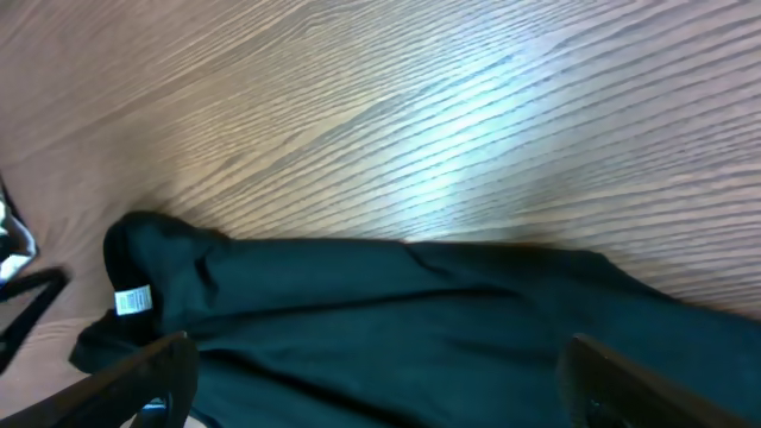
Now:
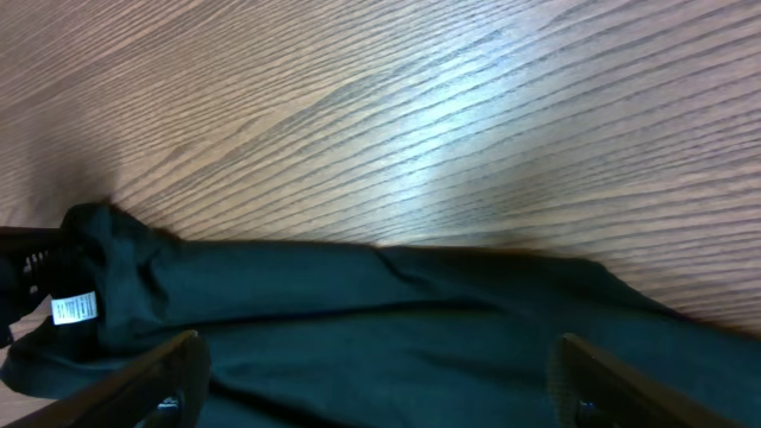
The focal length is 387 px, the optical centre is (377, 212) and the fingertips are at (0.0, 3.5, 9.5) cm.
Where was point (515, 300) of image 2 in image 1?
[527, 287]
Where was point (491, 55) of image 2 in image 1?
[503, 76]
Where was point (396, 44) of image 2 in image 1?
[422, 68]
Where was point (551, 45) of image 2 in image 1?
[553, 68]
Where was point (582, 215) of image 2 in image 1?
[584, 213]
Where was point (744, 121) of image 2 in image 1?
[721, 130]
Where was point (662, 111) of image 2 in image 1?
[651, 121]
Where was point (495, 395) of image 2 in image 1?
[512, 374]
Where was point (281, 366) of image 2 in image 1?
[319, 350]
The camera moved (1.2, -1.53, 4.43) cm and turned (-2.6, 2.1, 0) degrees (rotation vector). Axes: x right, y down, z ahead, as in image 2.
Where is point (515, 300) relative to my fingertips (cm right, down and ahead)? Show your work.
Match in image 1: (527, 287)
Lens distortion: small
Without the rotation = (527, 287) rotated by (2.6, -2.1, 0) degrees = (510, 268)
Parallax in y = 268 - 300 = -32 px
Pixels from centre = 268 - 212 = 56 px
Depth = (focal length × move down - pixels from centre × move ahead) / parallax = (387 × (-1.53) - 56 × 4.43) / (-32) = (-592.11 - 248.08) / (-32) = -840.19 / (-32) = 26.3 cm
Right of the camera = (x - centre x) × depth / focal length = (515 - 377) × 26.3 / 387 = 9.4 cm
Down from the camera = (y - centre y) × depth / focal length = (300 - 212) × 26.3 / 387 = 6.0 cm
Offset = (right, down, depth) - fingertips = (9.4, 6.0, 26.3) - (0.0, 3.5, 9.5) = (9.4, 2.5, 16.8) cm
Between the fingers? no
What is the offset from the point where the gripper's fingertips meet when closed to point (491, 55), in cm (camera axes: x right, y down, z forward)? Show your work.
Match in image 1: (503, 76)
Lens distortion: small
Without the rotation = (503, 76) rotated by (2.6, -2.1, 0) degrees = (489, 58)
Parallax in y = 58 - 55 = 3 px, too small to triangulate
Estimated depth ≈ 25.2 cm
Right of the camera = (x - centre x) × depth / focal length = (491 - 377) × 25.2 / 387 = 7.4 cm
Down from the camera = (y - centre y) × depth / focal length = (55 - 212) × 25.2 / 387 = -10.2 cm
Offset = (right, down, depth) - fingertips = (7.4, -10.2, 25.2) - (0.0, 3.5, 9.5) = (7.4, -13.7, 15.7) cm
Between the fingers? no
